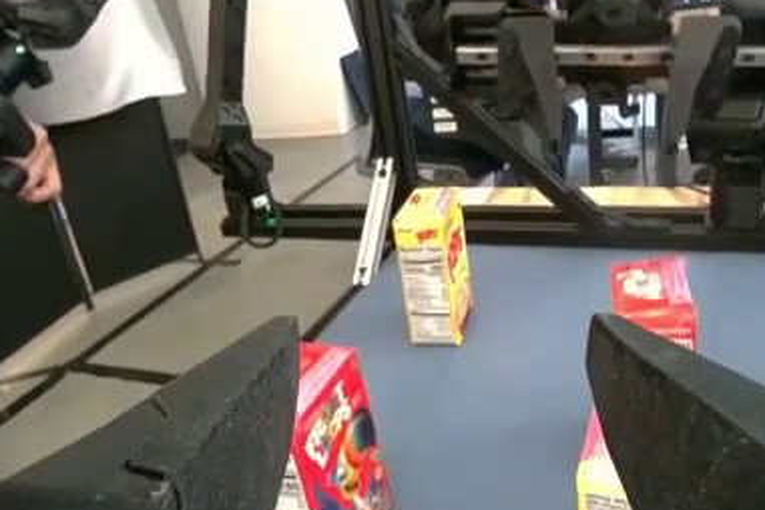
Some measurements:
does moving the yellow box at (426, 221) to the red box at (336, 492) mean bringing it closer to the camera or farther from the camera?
closer
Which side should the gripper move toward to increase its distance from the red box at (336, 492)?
right
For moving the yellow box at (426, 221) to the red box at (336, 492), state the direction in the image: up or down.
down
